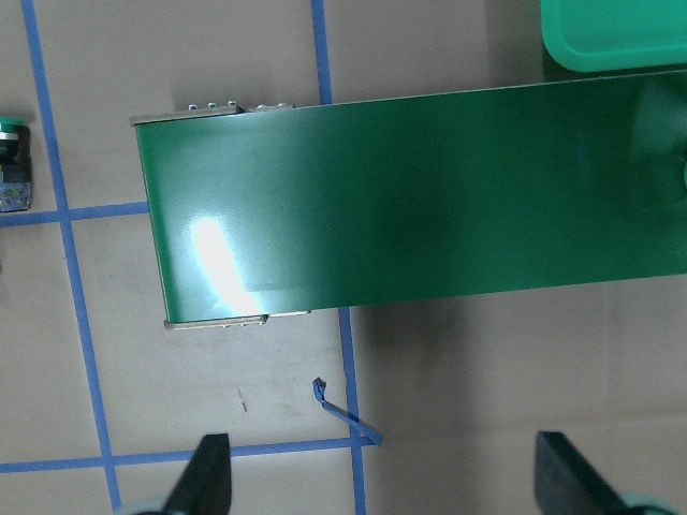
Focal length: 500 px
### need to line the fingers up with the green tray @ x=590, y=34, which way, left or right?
right

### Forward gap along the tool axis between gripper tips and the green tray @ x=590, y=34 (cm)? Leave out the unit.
27.6

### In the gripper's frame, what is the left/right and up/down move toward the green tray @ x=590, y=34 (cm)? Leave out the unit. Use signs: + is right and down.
[19.2, -21.8]

